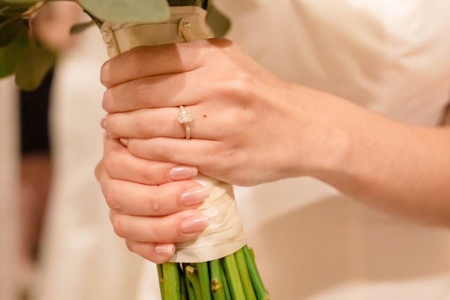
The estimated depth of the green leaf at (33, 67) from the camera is 0.414 m.
